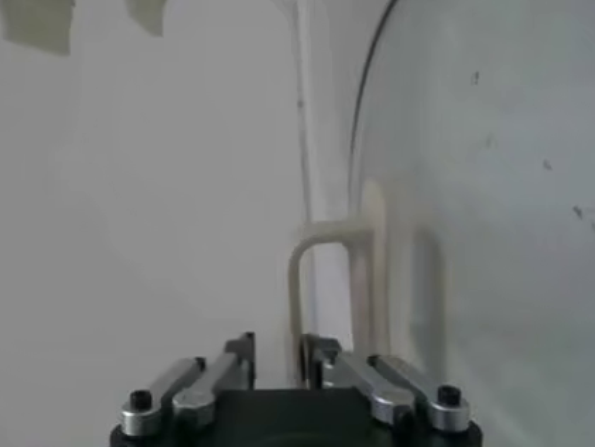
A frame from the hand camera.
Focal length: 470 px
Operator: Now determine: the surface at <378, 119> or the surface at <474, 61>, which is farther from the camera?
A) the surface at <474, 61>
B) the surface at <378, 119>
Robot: B) the surface at <378, 119>
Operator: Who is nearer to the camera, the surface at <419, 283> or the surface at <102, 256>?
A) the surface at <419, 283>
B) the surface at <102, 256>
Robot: A) the surface at <419, 283>
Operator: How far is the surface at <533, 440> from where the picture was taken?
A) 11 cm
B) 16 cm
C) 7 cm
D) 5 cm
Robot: B) 16 cm
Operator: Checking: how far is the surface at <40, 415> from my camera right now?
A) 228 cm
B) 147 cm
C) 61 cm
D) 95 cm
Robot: C) 61 cm
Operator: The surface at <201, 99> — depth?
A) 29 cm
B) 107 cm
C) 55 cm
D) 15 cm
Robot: C) 55 cm
